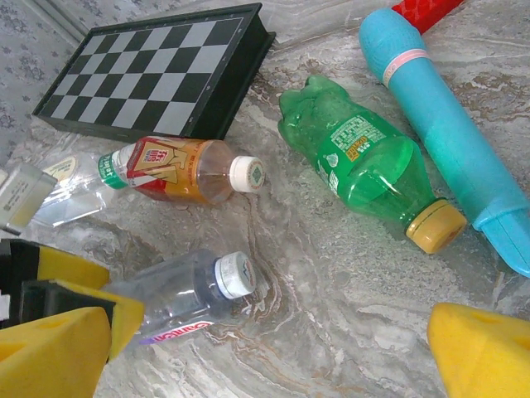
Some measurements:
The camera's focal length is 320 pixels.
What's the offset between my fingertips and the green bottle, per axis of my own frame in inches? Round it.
right by 3 inches; up by 0 inches; forward by 5 inches
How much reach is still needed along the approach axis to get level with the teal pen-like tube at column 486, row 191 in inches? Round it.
4 inches
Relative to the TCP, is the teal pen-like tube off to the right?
yep
